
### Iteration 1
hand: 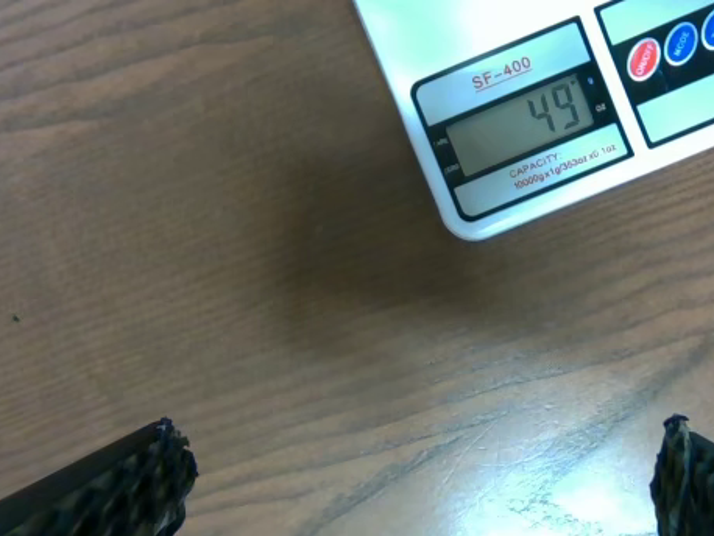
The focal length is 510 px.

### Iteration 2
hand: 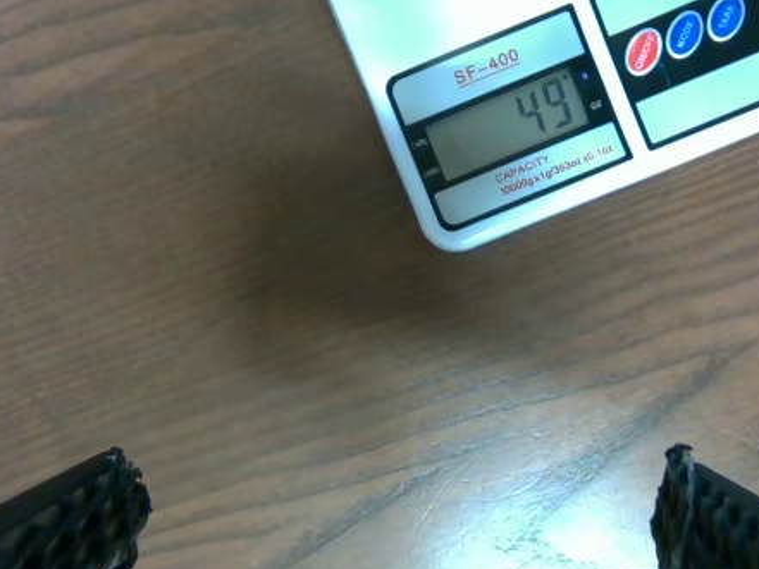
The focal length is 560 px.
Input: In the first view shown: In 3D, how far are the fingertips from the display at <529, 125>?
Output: roughly 13.3 cm
